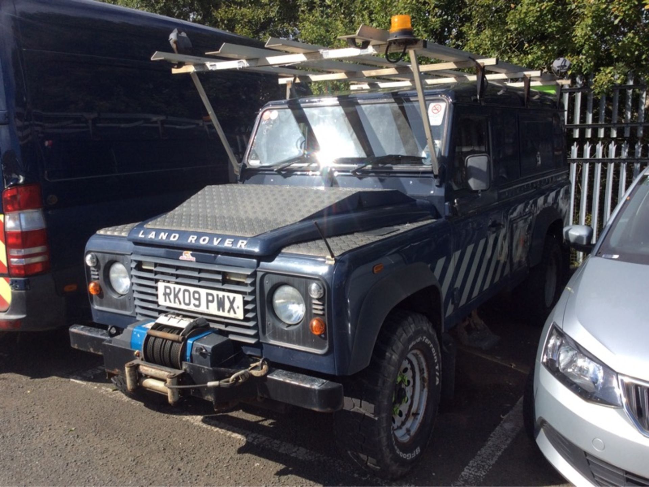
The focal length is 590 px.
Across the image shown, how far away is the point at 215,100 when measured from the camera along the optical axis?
256 inches

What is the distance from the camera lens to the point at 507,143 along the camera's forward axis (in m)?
4.88

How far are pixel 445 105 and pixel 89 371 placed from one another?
3554mm

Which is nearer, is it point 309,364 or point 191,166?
point 309,364

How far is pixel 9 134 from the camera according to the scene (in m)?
4.36

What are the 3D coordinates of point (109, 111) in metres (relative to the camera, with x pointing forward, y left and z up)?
(5.21, 1.90, 1.17)

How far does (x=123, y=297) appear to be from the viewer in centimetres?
364

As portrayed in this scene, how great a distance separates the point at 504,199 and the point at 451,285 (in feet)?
3.86

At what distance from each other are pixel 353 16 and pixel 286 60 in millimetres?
7566

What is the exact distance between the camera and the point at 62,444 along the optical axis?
3.79 m

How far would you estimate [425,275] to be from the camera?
11.2ft

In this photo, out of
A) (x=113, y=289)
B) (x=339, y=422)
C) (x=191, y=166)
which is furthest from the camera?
(x=191, y=166)

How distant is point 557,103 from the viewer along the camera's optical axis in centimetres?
616

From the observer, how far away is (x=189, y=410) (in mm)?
4227

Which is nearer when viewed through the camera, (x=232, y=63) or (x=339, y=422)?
(x=339, y=422)

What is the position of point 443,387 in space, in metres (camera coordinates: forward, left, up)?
(3.82, -0.77, -0.93)

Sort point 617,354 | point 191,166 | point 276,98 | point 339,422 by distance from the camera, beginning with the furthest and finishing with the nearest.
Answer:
point 276,98 > point 191,166 > point 339,422 > point 617,354

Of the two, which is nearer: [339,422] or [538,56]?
[339,422]

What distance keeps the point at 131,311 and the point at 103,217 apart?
1774mm

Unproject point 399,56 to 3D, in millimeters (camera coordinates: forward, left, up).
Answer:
(3494, -445, 1105)

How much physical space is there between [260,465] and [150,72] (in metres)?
3.85

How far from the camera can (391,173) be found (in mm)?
4141

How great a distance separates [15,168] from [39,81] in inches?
28.7
